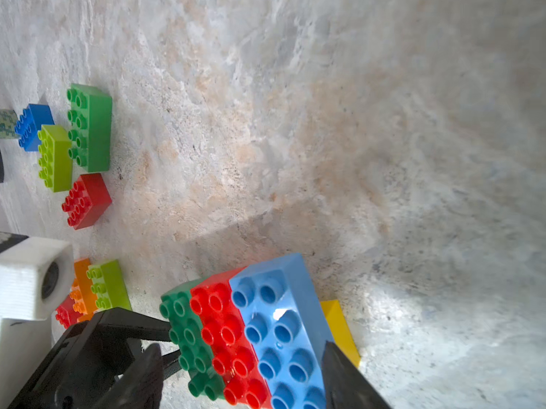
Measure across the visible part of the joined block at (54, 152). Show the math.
True span ≈ 7.2 cm
Endpoints: (53, 125), (56, 191)
Apparent span = √((56 - 53)² + (191 - 125)²) = 66 px
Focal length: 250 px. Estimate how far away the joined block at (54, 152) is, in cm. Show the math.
Depth = focal length × true span / apparent span = 250 × 7.2 / 66 = 27.3 cm
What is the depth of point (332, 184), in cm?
11.8
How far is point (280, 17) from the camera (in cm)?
11.6
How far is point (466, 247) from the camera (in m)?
0.09
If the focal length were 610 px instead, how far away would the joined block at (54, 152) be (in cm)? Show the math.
Depth = focal length × true span / apparent span = 610 × 7.2 / 66 = 66.5 cm
